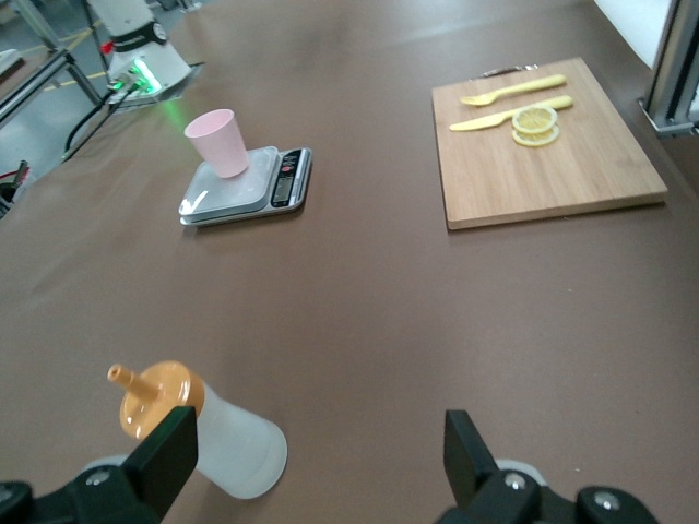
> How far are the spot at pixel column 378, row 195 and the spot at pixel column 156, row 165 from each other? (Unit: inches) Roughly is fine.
20in
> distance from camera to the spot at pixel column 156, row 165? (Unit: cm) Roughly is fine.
84cm
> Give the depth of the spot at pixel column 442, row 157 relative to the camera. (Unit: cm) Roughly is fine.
59cm
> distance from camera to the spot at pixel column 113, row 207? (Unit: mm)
775mm
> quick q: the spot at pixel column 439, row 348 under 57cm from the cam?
yes
